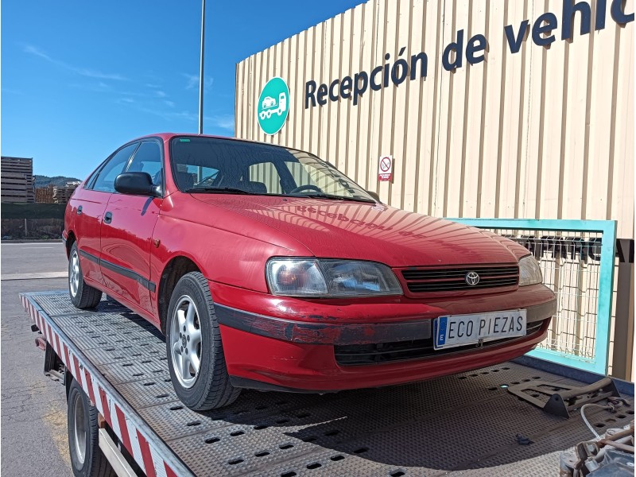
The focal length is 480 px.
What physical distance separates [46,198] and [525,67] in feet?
96.4

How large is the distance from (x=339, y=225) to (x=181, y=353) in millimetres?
937

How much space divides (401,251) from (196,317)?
0.96m

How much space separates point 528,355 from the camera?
9.50 ft

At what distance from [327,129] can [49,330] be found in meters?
5.50

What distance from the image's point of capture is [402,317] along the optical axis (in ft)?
5.83

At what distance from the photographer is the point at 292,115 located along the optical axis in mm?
8625

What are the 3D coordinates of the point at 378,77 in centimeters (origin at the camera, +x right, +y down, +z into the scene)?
(85, -228, 677)

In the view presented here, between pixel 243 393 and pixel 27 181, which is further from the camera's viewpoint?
pixel 27 181

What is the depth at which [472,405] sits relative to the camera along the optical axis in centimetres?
217

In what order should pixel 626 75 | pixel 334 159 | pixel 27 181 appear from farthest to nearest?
1. pixel 27 181
2. pixel 334 159
3. pixel 626 75

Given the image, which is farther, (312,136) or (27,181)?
(27,181)

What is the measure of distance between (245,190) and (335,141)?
16.9 ft

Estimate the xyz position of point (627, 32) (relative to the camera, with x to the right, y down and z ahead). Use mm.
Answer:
(2678, -1778, 4129)

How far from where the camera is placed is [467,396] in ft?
7.50

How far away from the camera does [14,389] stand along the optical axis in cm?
392

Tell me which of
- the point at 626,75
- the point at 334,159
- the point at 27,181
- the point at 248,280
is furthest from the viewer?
the point at 27,181

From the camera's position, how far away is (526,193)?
192 inches

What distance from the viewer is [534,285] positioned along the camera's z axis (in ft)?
7.90

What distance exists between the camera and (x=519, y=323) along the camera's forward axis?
215 centimetres

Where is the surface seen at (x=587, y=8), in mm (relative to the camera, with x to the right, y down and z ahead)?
(2473, -2115, 4387)

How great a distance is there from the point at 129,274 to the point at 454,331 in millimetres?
1948

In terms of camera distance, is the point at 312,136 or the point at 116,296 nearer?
the point at 116,296
